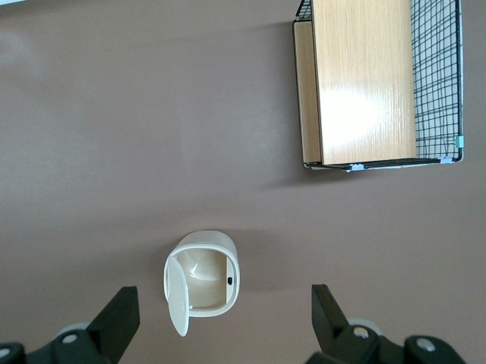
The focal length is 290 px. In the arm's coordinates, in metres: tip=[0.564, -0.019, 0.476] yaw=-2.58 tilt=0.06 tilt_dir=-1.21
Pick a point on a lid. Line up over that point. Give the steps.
Lid: pixel (178, 291)
Going straight down, the gripper lands at: (240, 190)
Offset right in the picture ≈ -0.110 m
Offset up in the picture ≈ -0.159 m
Picture right, in the arm's axes = (cos(yaw), sin(yaw)) = (cos(-2.58), sin(-2.58)) = (-0.846, -0.533)
Picture up, in the arm's axes = (-sin(yaw), cos(yaw)) = (0.533, -0.846)
Move = offset right × picture right + offset up × picture up = -0.110 × (-0.846, -0.533) + (-0.159) × (0.533, -0.846) = (0.008, 0.193) m
Target = tip + move = (0.564, -0.019) + (0.008, 0.193) = (0.572, 0.174) m
Length of the move = √(0.008² + 0.193²) = 0.193 m
Lined up before moving (within 0.02 m)? 0.193 ≥ 0.02, so no
